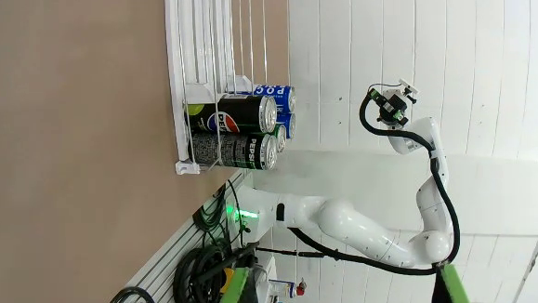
From the image, the width of the can @ x=242, y=112 is estimated at 0.055 m.
Relative to the camera, the can @ x=242, y=112 sits at a depth of 0.473 m.
Lengthwise, the can @ x=242, y=112 comes in at around 0.135 m.
